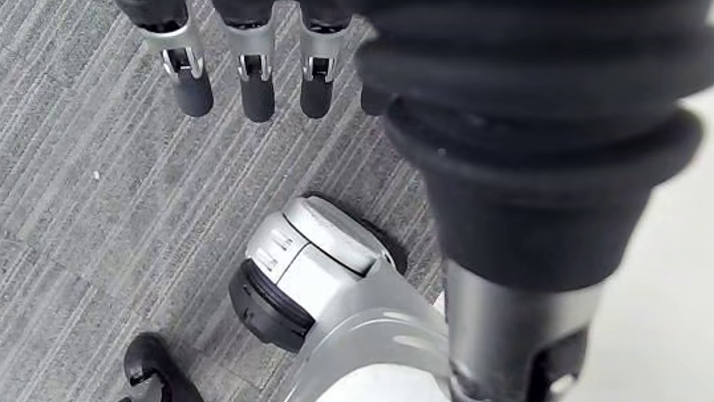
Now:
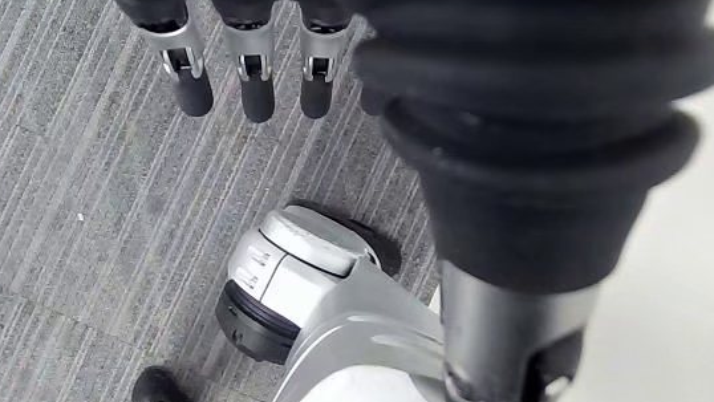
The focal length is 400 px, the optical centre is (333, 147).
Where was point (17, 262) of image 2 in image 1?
[28, 210]
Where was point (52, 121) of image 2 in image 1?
[81, 74]
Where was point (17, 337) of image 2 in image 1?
[18, 284]
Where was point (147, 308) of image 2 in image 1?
[150, 275]
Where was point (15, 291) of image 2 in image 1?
[22, 238]
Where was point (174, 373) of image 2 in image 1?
[168, 342]
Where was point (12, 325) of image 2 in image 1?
[14, 271]
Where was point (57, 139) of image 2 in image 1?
[84, 94]
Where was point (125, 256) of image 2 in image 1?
[135, 221]
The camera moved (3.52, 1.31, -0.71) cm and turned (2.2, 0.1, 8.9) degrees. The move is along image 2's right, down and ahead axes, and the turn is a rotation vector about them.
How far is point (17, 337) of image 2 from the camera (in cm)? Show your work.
In image 1: (18, 284)
Lens distortion: small
With the camera's turn undone = (18, 284) rotated by (-2.2, -0.1, -8.9) degrees = (38, 350)
Shift in x = 38 - 17 = 21 px
Pixels from centre = 38 - 333 = -295 px
Depth = (focal length * move right - pixels from centre * move ahead) / shift = (400 * 3.52 - (-295) * (-0.71)) / 21 = (1408 - 209.45) / 21 = 1198.55 / 21 = 57.1 cm
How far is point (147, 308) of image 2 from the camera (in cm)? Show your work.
In image 1: (150, 275)
Lens distortion: small
With the camera's turn undone = (150, 275) rotated by (-2.2, -0.1, -8.9) degrees = (170, 320)
Shift in x = 170 - 147 = 23 px
Pixels from centre = 170 - 333 = -163 px
Depth = (focal length * move right - pixels from centre * move ahead) / shift = (400 * 3.52 - (-163) * (-0.71)) / 23 = (1408 - 115.73) / 23 = 1292.27 / 23 = 56.2 cm
